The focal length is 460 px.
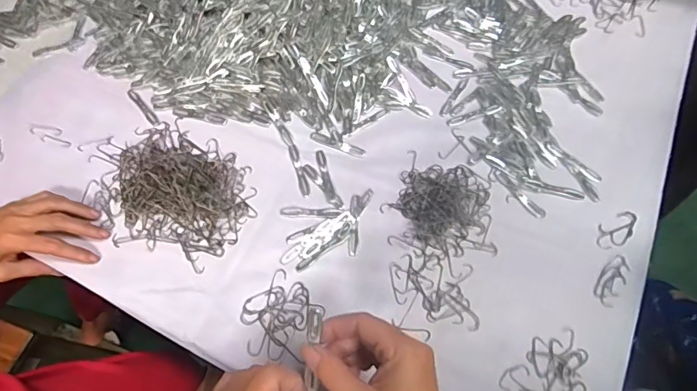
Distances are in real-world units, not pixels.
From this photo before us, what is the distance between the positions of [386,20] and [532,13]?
0.205 m

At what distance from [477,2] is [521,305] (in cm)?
41.7

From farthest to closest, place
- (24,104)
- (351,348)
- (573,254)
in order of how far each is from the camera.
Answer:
(24,104) → (573,254) → (351,348)

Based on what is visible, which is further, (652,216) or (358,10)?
(358,10)

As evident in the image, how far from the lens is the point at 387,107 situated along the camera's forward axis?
574 millimetres

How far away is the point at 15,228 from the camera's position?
45.3cm

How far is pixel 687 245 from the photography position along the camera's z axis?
1396 millimetres

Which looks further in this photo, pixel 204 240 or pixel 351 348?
pixel 204 240

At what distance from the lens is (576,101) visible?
1.909 feet

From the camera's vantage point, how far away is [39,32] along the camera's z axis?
0.617 meters

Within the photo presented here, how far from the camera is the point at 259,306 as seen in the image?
18.27 inches

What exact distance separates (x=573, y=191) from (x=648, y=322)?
38.5cm

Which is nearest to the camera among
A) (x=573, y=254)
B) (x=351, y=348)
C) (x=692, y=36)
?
(x=351, y=348)

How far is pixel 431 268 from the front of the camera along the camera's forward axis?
1.598ft

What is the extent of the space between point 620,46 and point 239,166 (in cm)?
52.5

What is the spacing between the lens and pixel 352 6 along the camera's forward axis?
59.5 centimetres

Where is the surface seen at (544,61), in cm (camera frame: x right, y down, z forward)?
(25.5, -17.5, 60.5)

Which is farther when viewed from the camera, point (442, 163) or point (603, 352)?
point (442, 163)

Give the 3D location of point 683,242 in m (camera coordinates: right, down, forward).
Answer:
(0.988, 0.136, 1.409)

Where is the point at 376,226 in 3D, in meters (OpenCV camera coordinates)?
(0.030, 0.034, 0.506)

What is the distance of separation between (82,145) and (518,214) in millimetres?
516

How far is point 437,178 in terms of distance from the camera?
20.83 inches

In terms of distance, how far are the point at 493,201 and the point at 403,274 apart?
5.28 inches
